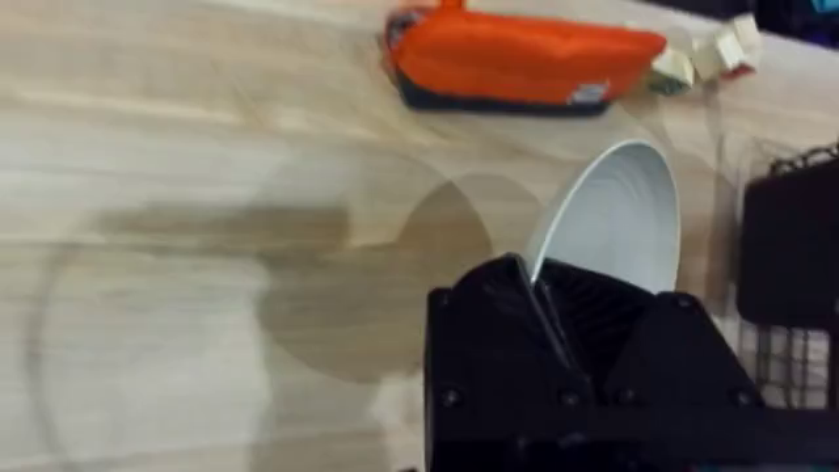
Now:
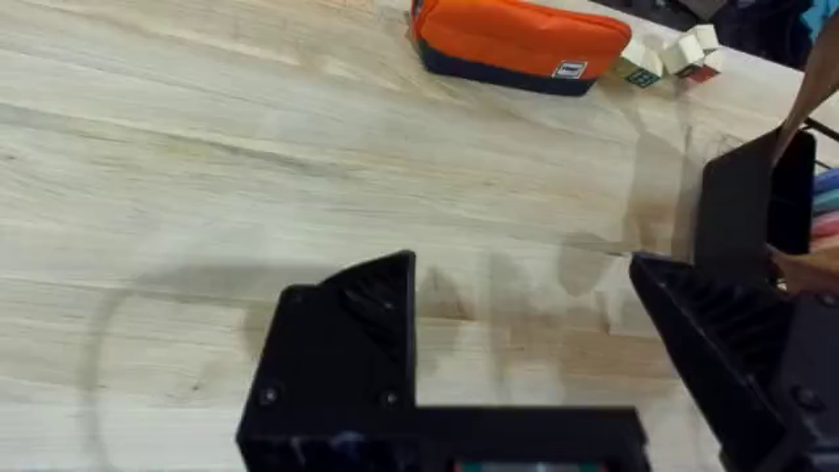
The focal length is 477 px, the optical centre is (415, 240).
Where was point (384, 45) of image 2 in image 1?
[352, 79]
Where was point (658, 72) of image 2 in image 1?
[689, 79]
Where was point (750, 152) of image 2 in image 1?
[810, 184]
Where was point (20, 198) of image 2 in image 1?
out of view
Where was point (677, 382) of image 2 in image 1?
hidden
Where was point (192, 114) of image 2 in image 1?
[99, 212]
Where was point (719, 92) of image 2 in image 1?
[752, 89]
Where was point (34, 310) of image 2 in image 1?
out of view
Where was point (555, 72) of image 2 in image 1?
[571, 98]
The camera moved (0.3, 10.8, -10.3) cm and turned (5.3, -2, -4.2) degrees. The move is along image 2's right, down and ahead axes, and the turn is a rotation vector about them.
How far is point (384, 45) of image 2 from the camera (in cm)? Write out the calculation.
Same point in image 1: (352, 79)
Lens distortion: small
With the camera's turn undone = (352, 79) rotated by (-5.3, 2, 4.2) degrees = (380, 124)
Disparity in y = 124 − 45 = 79 px
Pixels from centre = 124 − 240 = -116 px
Depth = (focal length × move down − pixels from centre × move ahead) ÷ disparity = (477 × 10.8 − (-116) × (-10.3)) ÷ 79 = (5151.6 − 1194.8) ÷ 79 = 3956.8 ÷ 79 = 50.1 cm
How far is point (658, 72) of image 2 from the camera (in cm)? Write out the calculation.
Same point in image 1: (689, 79)
Lens distortion: small
With the camera's turn undone = (689, 79) rotated by (-5.3, 2, 4.2) degrees = (714, 145)
Disparity in y = 145 − 72 = 73 px
Pixels from centre = 145 − 240 = -95 px
Depth = (focal length × move down − pixels from centre × move ahead) ÷ disparity = (477 × 10.8 − (-95) × (-10.3)) ÷ 73 = (5151.6 − 978.5) ÷ 73 = 4173.1 ÷ 73 = 57.2 cm
